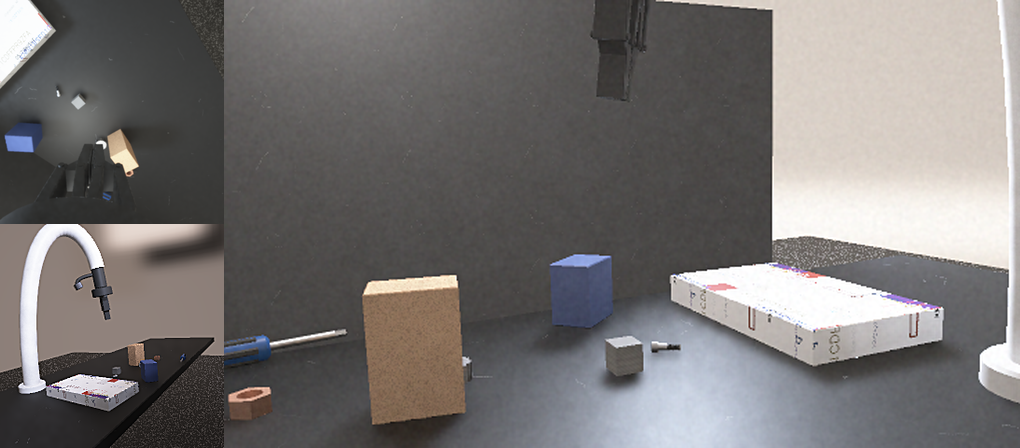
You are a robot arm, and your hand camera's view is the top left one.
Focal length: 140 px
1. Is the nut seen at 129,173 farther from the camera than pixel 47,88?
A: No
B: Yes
B: Yes
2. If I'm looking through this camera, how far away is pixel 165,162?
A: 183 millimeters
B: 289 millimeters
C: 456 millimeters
C: 456 millimeters
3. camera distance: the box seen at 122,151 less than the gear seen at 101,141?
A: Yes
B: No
A: Yes
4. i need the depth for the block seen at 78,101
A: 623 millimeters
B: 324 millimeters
B: 324 millimeters
